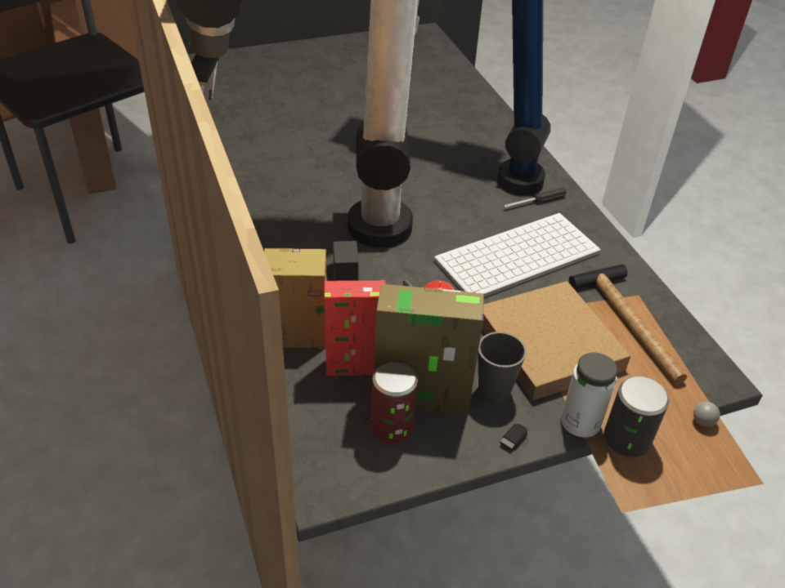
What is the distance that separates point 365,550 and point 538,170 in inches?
37.64

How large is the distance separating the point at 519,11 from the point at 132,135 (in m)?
2.061

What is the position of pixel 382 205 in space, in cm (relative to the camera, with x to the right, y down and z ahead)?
(-1.9, -16.8, 157.5)

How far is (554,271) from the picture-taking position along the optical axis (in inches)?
62.44

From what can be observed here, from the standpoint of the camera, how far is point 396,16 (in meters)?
1.320

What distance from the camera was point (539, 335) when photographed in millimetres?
1409

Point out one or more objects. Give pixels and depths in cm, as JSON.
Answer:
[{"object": "box", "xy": [300, 295], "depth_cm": 133.0}, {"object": "jar", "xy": [589, 394], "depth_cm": 122.7}]

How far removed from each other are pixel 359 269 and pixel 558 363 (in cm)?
42.4

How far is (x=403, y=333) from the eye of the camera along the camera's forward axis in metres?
1.211

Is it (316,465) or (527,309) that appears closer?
(316,465)

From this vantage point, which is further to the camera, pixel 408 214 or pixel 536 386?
pixel 408 214

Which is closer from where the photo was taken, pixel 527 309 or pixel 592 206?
pixel 527 309

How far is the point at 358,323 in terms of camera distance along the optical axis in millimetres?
1292

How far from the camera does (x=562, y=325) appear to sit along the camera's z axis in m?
1.428

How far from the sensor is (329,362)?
53.11 inches

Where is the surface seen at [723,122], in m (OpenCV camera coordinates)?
(1.359, -0.704, 3.420)

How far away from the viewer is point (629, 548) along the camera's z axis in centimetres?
197.7

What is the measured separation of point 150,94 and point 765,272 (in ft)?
6.557
